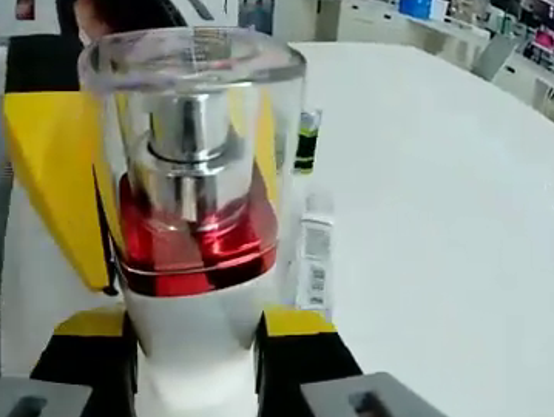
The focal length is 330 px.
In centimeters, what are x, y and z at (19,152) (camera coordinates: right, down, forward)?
(-6.2, -1.2, 6.0)

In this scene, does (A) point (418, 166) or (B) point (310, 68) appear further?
(B) point (310, 68)

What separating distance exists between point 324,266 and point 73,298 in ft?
0.524

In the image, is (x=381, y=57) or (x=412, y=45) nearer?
(x=381, y=57)

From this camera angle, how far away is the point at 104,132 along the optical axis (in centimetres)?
5.0

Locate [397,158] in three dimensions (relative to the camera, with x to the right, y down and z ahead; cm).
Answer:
(14.5, -5.4, 36.6)

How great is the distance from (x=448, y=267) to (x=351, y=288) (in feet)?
0.314

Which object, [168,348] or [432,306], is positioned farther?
[432,306]

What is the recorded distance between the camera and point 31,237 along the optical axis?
20.1cm

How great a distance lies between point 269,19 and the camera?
3547 mm

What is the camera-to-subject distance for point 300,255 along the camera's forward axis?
0.658 feet

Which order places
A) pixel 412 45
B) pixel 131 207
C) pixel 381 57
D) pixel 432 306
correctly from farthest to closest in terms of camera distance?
pixel 412 45 → pixel 381 57 → pixel 432 306 → pixel 131 207

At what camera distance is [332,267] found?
7.65 inches

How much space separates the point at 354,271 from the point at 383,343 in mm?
61

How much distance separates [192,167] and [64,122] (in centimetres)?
3.9

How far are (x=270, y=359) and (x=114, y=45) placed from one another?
0.281 ft

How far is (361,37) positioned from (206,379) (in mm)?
3030

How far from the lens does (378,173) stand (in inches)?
13.18

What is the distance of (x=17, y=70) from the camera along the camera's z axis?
5.9 cm

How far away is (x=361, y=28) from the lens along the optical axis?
2.520 metres

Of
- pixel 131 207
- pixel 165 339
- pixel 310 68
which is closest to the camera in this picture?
pixel 131 207

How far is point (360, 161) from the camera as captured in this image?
1.143 ft

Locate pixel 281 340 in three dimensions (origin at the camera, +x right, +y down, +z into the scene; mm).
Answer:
(3, 39, 91)
